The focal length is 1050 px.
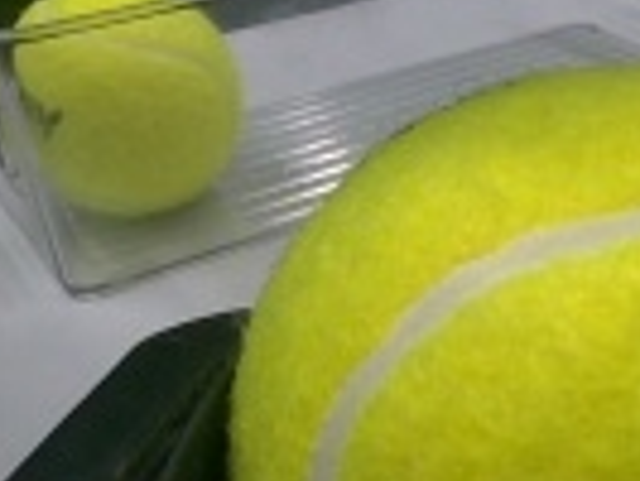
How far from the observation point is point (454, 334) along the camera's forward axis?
58 millimetres

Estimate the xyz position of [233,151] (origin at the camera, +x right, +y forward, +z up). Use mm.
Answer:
(-21, 294, 23)

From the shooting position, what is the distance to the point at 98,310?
0.935ft

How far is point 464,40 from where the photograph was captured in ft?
1.023

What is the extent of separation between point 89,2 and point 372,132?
81 millimetres

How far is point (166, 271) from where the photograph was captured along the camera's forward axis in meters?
0.298

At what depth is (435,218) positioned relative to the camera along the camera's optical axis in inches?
2.46

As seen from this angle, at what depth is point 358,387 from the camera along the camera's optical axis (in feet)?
0.200

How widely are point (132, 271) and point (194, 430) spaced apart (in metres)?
0.219

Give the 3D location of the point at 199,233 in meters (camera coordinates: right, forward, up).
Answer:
(-0.031, 0.301, 0.001)

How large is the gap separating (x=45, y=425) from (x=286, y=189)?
98 mm

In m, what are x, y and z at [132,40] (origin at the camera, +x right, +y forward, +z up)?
(-0.043, 0.269, 0.047)

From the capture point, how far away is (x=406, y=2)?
0.296 metres

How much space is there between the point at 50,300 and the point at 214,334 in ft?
0.674

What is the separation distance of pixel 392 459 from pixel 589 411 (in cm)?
1.2

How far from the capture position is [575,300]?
0.055 meters

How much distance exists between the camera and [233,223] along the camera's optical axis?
0.304 m
